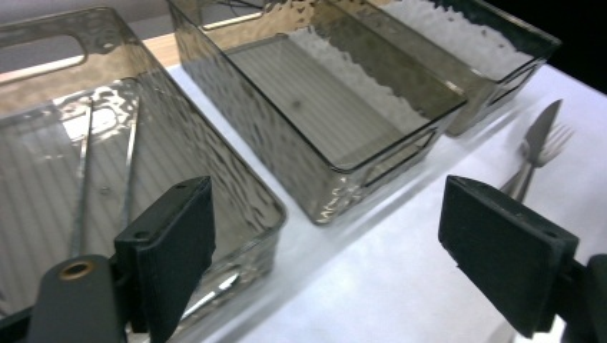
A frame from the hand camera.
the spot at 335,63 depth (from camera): 37.2 centimeters
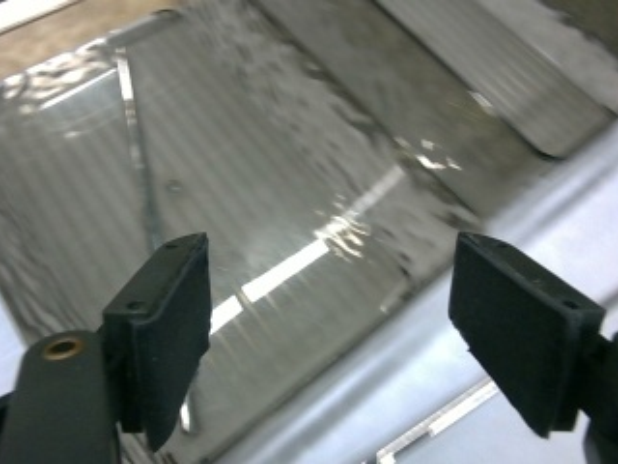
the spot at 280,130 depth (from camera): 25.8 centimeters
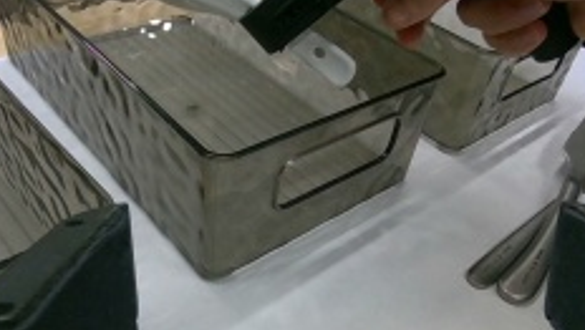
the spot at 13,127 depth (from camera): 23.8 centimeters
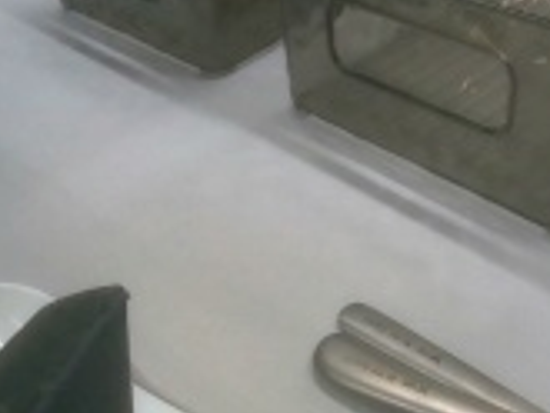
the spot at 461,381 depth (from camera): 21.1 centimeters
